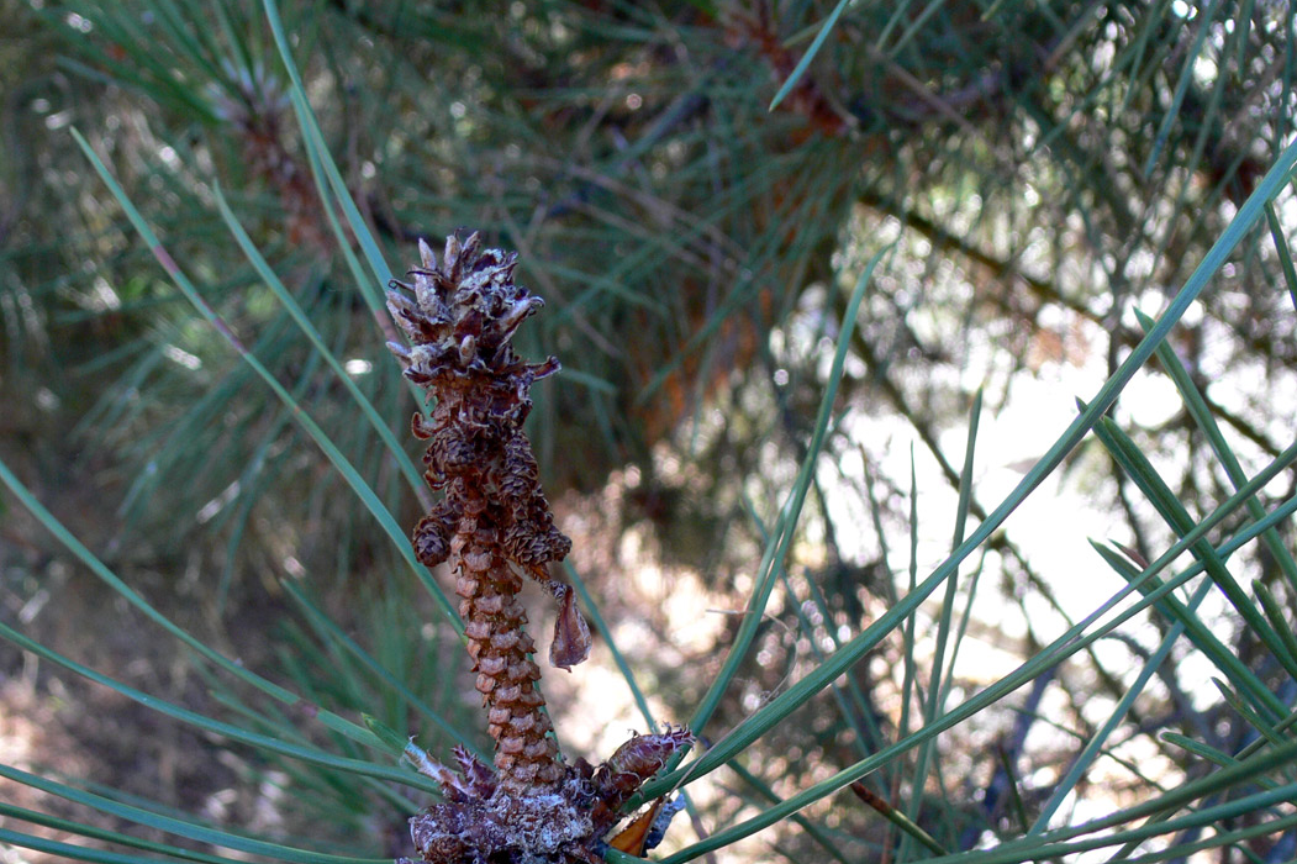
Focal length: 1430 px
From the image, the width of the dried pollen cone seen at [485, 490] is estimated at 1.5 cm.
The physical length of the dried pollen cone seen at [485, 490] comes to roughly 6.3 cm.
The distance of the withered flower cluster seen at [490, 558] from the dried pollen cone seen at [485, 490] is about 0.8 cm.
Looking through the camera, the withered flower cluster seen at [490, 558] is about 16.3 cm away.
